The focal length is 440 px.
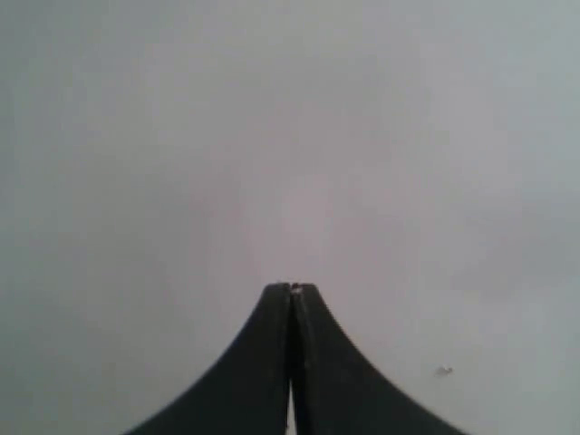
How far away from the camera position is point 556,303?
0.66 metres

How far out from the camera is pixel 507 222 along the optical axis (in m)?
0.66

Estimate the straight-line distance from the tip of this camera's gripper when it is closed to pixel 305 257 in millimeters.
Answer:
564

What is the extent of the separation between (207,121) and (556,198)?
1.700ft

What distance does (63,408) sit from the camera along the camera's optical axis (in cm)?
71.9

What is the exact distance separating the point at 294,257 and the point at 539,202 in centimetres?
36.4

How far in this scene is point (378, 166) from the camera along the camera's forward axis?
2.173ft

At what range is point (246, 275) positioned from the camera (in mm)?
686

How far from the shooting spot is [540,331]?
65.8cm

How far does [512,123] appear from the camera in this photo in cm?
64.4

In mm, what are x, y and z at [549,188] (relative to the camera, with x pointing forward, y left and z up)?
(648, -375, 12)

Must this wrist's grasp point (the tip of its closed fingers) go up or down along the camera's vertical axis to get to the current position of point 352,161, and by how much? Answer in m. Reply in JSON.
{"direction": "up", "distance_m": 0.085}

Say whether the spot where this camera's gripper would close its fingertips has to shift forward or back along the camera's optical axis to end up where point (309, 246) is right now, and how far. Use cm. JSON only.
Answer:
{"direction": "forward", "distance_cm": 55.9}

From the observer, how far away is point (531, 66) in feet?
2.08

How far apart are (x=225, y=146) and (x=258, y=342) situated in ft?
1.96

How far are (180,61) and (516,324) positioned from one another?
0.62 m

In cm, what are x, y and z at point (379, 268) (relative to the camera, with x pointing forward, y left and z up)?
(67.3, -13.7, -10.8)

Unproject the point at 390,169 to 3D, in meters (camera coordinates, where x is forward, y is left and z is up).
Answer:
(0.662, -0.151, 0.041)

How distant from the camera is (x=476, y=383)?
0.67 metres

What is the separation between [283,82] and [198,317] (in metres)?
0.38

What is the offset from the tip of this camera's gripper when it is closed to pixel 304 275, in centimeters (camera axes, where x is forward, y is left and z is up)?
(56.1, -2.3, -8.7)

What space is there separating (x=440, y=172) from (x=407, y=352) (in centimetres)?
27.5
